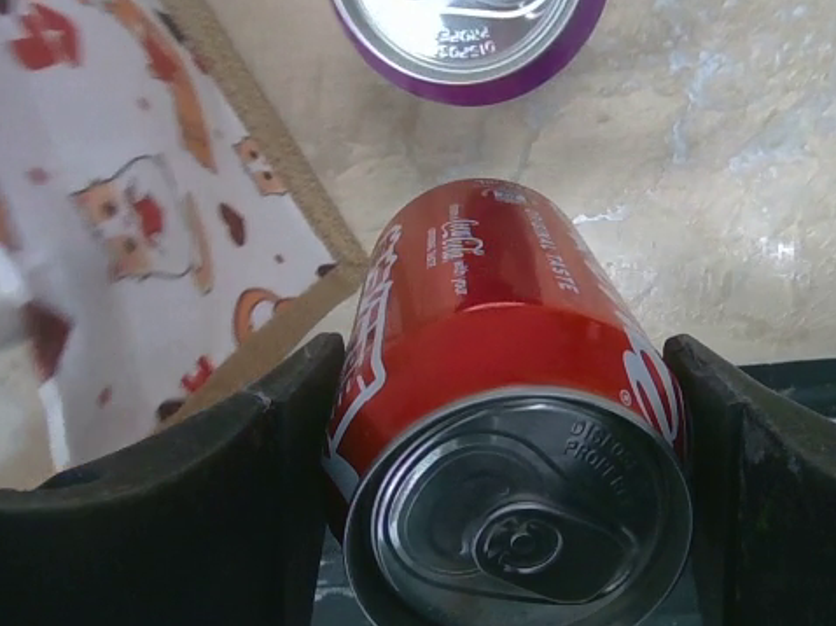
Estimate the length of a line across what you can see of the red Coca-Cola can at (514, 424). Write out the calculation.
Physical size ≈ 6.0 cm
Edge pixels: (330, 435), (684, 415)
Size in the image = √((684 - 330)² + (435 - 415)²) = 355 px
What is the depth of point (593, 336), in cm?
11.1
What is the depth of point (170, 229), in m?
0.19
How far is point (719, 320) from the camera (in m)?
0.28
